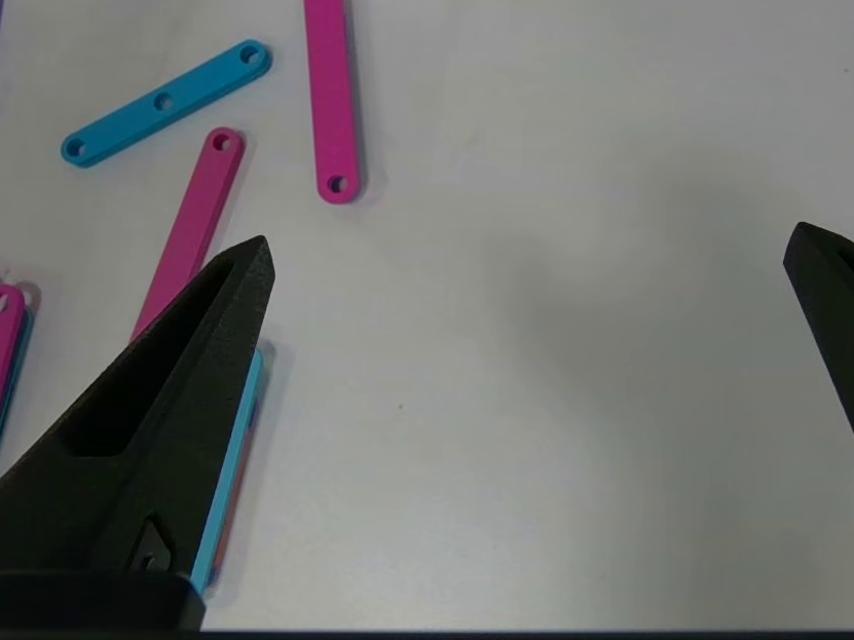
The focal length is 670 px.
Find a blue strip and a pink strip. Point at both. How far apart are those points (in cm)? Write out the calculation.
Blue strip: at (243, 63), depth ≈ 34.1 cm
Pink strip: at (224, 145), depth ≈ 34.1 cm
Offset across the image ≈ 4.3 cm
Depth offset = 34.1 - 34.1 = 0.0 cm
Straight-line distance = sqrt(offset across the image^2 + depth offset^2) = sqrt(4.3^2 + 0.0^2) = 4.3 cm
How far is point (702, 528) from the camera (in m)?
0.28
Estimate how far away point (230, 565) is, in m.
0.29
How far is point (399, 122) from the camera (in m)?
0.34
